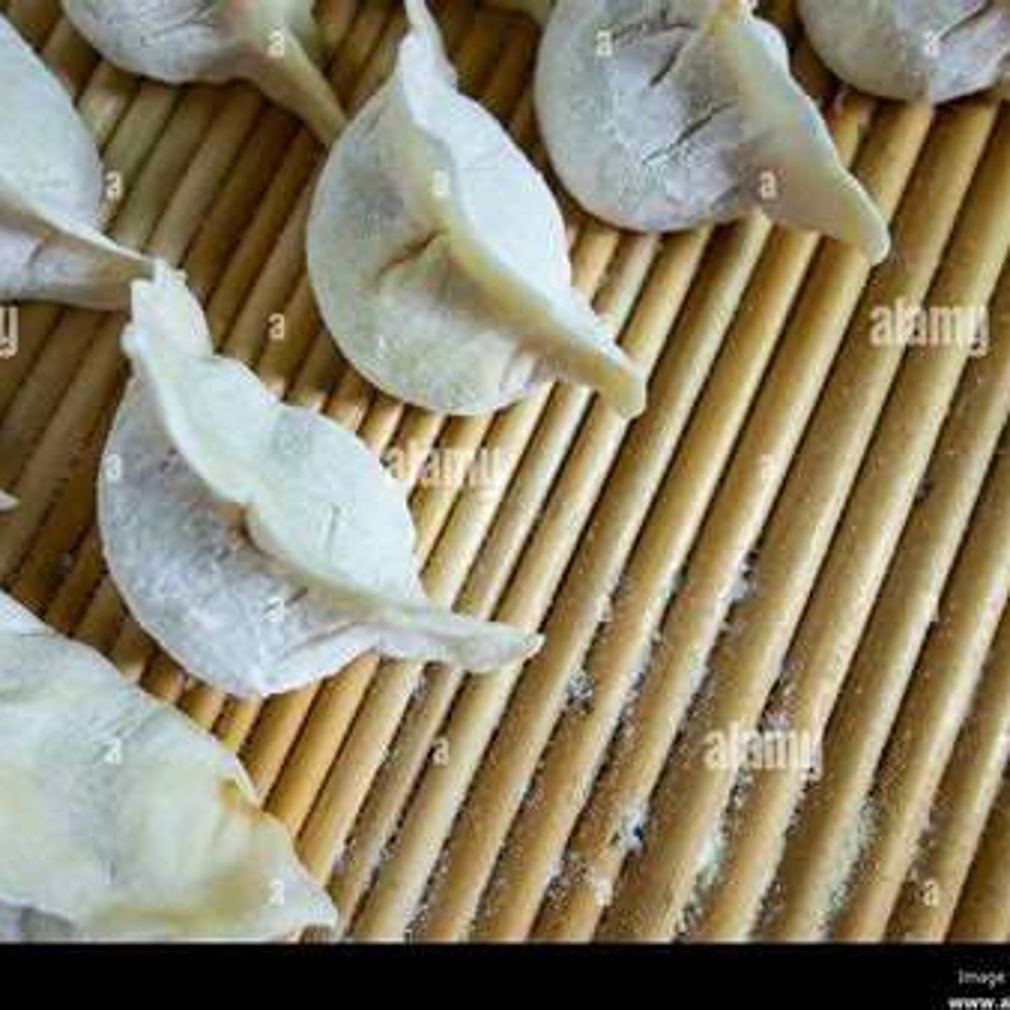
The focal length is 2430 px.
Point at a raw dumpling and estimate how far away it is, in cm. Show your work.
Pixel: (261, 524)
Endpoints: (124, 336), (476, 670)
Size in the image = sqrt((476 - 124)**2 + (670 - 336)**2) = 485 px
True size ~ 7.5 cm
Depth = focal length * true size / size in the image = 2430 * 7.5 / 485 = 37.6 cm
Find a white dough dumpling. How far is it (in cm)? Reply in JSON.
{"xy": [82, 790], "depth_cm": 36.3}
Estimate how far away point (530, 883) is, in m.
0.39
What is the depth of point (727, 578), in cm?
40.5
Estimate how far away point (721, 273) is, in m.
0.42
